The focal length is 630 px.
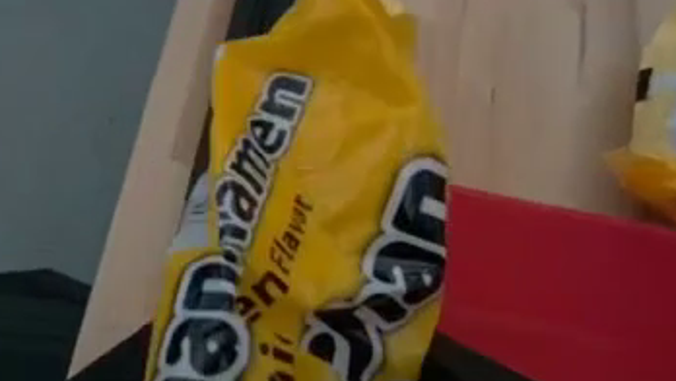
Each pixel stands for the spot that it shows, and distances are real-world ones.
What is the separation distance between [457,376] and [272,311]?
1.12 inches

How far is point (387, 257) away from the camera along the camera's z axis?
0.262 feet

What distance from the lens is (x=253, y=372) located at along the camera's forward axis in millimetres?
68

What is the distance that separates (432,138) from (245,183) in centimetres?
2.6

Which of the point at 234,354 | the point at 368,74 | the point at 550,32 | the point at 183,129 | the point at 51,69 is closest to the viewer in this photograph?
the point at 234,354

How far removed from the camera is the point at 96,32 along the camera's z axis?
113.4 centimetres

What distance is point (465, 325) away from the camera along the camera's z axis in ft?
0.607

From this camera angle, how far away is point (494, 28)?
236mm

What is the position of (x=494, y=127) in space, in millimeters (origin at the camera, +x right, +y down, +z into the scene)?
(50, -20, 218)

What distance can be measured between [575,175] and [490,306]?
0.059 metres

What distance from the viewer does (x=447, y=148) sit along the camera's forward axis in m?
0.210

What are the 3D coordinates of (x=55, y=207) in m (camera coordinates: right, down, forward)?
(-0.468, 0.025, 0.987)

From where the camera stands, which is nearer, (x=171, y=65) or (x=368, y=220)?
(x=368, y=220)

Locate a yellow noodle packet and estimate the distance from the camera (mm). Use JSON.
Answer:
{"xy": [292, 298], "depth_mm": 74}

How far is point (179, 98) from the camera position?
189mm

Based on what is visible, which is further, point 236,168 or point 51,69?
point 51,69

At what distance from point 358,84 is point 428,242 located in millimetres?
24

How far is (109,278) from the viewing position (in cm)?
16.4
